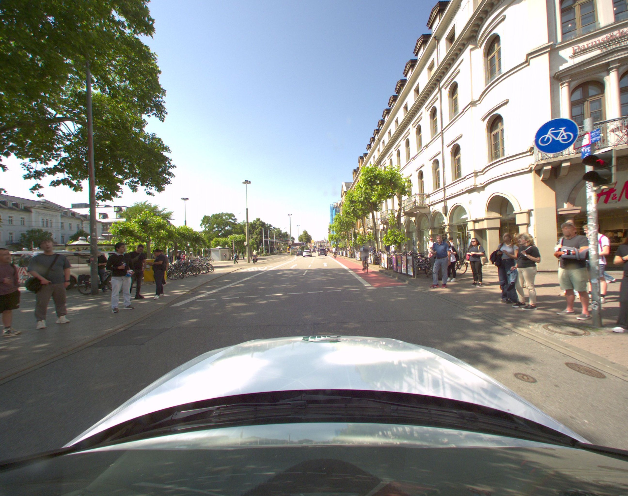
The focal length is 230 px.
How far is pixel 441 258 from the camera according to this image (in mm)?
8247

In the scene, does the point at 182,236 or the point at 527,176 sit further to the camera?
the point at 182,236

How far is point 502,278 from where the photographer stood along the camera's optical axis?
5.98 m

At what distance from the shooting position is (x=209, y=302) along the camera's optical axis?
6789 millimetres

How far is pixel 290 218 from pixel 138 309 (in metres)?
68.2

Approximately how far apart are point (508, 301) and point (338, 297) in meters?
4.34

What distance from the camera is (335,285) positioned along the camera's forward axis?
939 centimetres

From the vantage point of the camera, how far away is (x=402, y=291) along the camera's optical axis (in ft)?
26.1

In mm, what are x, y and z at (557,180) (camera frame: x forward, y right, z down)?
(9692, 9851, -2692)

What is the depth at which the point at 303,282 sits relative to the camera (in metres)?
10.3

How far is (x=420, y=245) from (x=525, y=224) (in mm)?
10484

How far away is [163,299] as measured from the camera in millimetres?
7563

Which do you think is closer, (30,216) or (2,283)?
(2,283)

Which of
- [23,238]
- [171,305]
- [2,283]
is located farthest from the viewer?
[23,238]

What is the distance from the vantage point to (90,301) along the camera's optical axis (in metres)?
7.88

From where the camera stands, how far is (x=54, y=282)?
515 cm

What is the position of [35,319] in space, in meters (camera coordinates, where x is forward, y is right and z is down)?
(5.69, -6.84, 1.74)

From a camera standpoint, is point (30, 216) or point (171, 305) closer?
point (171, 305)

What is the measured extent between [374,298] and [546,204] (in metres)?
8.84

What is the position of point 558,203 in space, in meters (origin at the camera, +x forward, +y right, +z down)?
(9.66, 9.86, -1.76)

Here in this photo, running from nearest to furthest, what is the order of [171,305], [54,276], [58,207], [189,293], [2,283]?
[2,283]
[54,276]
[171,305]
[189,293]
[58,207]

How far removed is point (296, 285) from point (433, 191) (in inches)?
540

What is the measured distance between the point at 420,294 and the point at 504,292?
2.07m
